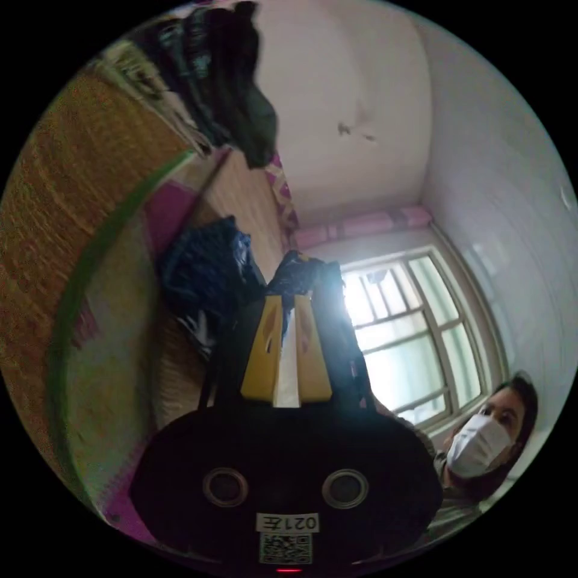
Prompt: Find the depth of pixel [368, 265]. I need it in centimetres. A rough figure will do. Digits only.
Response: 239

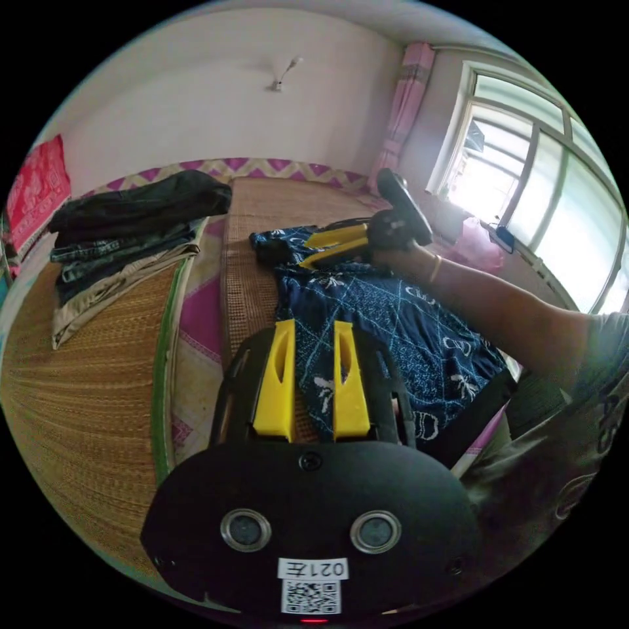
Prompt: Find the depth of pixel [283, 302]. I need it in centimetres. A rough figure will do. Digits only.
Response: 38

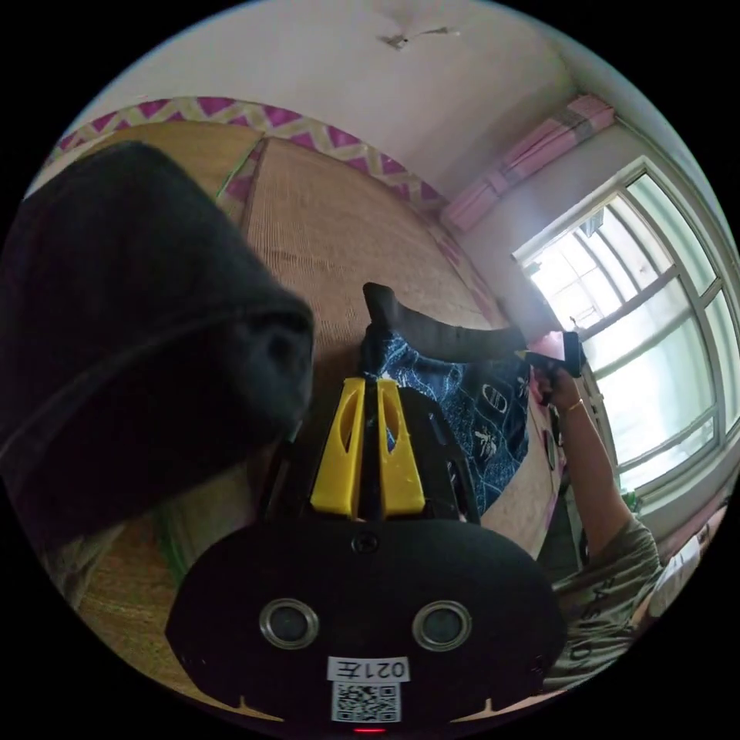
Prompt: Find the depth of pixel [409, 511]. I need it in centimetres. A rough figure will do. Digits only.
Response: 6

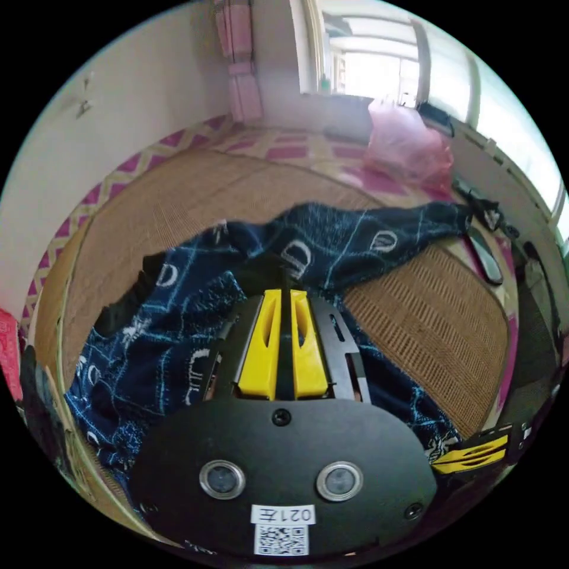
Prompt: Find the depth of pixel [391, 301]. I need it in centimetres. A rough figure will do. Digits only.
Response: 25

